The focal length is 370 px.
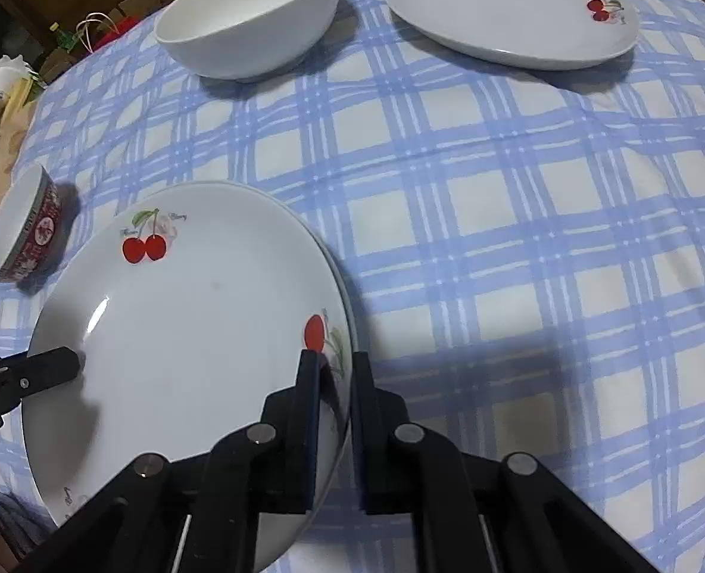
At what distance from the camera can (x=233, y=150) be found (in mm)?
209

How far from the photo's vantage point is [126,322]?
172 mm

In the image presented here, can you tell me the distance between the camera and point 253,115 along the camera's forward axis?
212mm

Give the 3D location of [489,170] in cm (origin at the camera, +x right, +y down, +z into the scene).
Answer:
(6.8, -5.6, 16.5)

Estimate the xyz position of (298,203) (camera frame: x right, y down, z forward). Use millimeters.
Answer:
(-28, -44, 188)

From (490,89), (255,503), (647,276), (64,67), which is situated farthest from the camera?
(64,67)

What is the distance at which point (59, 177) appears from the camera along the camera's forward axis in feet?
0.88

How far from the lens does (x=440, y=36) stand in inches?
6.58

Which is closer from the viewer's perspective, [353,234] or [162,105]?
[353,234]

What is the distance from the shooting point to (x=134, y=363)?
0.542 feet

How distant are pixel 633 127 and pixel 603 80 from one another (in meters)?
0.04

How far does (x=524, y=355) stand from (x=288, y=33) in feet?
0.70

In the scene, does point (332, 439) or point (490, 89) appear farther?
point (490, 89)

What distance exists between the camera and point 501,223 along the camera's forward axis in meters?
0.16

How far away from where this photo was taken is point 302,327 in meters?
0.14

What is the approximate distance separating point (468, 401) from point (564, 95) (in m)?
0.17

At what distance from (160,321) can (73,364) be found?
0.06 meters

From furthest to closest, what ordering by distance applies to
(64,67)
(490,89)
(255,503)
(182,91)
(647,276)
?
(64,67) > (182,91) > (490,89) > (647,276) > (255,503)

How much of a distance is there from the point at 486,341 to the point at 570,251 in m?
0.06

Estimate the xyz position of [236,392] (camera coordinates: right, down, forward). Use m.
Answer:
(-0.050, 0.047, 0.149)

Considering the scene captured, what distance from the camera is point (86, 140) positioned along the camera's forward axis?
271 millimetres

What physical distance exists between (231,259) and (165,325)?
5.1 centimetres

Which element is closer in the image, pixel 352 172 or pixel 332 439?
pixel 332 439
